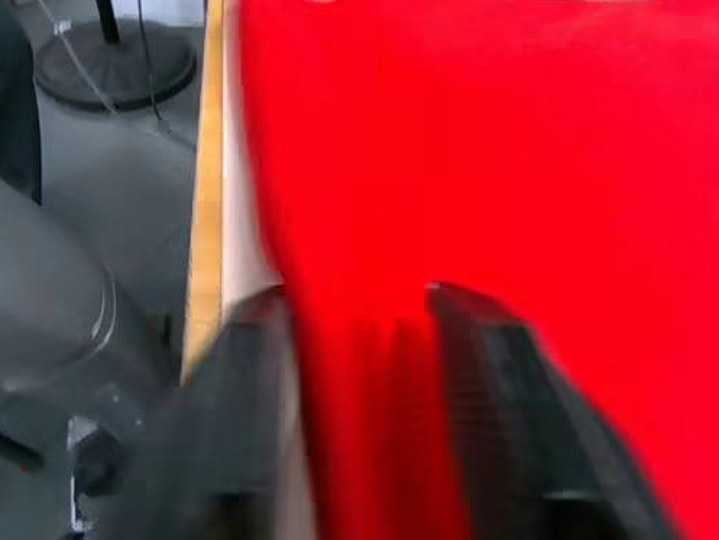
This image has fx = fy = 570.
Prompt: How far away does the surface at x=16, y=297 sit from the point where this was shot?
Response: 342mm

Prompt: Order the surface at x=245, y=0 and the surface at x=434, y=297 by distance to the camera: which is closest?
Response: the surface at x=434, y=297

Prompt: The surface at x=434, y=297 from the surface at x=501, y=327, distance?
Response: 17mm

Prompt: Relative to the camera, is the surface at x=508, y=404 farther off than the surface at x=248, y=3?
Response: no

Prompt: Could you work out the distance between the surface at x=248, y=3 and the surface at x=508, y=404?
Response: 132mm

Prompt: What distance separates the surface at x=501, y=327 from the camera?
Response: 77mm

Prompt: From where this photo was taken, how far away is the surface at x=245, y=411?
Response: 66mm

